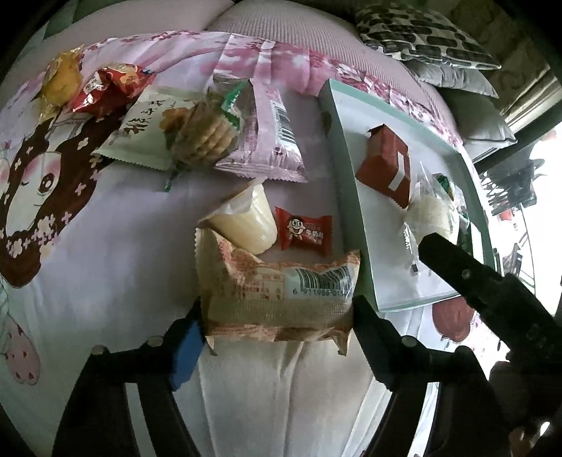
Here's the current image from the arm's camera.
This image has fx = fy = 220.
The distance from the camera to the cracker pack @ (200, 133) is 10.3 cm.
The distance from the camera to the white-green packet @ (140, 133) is 11.4 cm.
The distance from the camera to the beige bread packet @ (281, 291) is 9.5 cm.
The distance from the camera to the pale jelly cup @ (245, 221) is 11.1 cm.
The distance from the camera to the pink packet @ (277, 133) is 12.9 cm.
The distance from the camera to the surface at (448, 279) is 8.3 cm.
